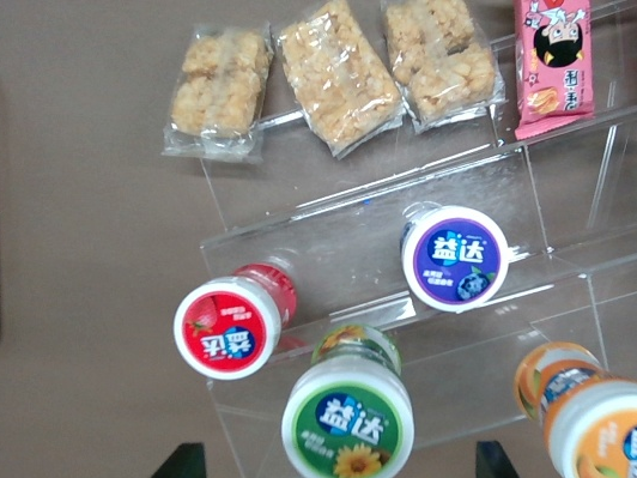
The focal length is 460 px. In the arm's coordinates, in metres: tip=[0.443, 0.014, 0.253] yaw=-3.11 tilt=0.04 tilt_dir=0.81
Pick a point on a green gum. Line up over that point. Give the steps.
Green gum: pixel (346, 425)
Where the gripper would land: (352, 408)
Error right in the image: about -0.002 m
Error up in the image: about -0.007 m
Image right, in the arm's axes = (cos(yaw), sin(yaw)) = (cos(-3.11), sin(-3.11)) = (-1.000, -0.032)
Image up, in the arm's axes = (-sin(yaw), cos(yaw)) = (0.032, -1.000)
Move = error right * image right + error up * image up = -0.002 * (-1.000, -0.032) + (-0.007) * (0.032, -1.000) = (0.002, 0.007) m
New position = tip + move = (0.443, 0.014) + (0.002, 0.007) = (0.445, 0.021) m
Length of the move = sqrt(0.002^2 + 0.007^2) = 0.007 m
Already lined up (within 0.02 m)? 0.007 < 0.02, so yes
